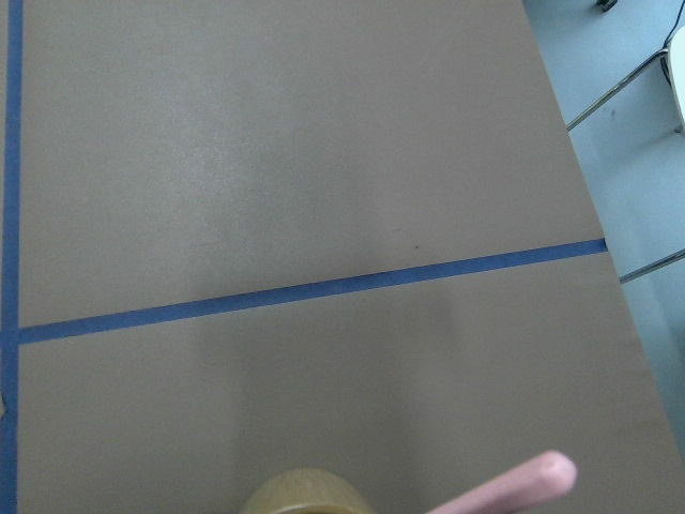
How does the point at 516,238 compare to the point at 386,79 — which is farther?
the point at 386,79

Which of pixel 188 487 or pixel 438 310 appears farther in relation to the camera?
pixel 438 310

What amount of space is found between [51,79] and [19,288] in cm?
15.3

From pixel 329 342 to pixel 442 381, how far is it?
3.05 inches

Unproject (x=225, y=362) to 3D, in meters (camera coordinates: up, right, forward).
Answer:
(-0.067, -0.074, 0.308)

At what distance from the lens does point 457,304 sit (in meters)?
0.336

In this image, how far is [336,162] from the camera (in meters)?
0.358

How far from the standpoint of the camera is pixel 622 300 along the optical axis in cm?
35.0

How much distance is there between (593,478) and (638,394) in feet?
0.213

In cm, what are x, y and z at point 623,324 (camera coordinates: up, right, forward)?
(-4.9, 19.5, 34.5)

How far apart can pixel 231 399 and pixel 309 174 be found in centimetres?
16.1

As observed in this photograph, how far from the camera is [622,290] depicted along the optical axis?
0.353 meters

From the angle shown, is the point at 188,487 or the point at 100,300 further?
the point at 100,300

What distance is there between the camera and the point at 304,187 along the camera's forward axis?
349 mm

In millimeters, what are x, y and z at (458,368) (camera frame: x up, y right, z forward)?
(-74, 75, 323)

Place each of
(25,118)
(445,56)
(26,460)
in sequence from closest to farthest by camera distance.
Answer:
(26,460) → (25,118) → (445,56)

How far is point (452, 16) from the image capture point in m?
0.411

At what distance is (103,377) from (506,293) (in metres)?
0.265

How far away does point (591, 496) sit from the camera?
1.011 feet

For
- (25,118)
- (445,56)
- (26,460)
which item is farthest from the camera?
(445,56)

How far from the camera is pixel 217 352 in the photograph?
0.309 meters

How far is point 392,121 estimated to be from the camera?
373mm

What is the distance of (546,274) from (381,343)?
129mm
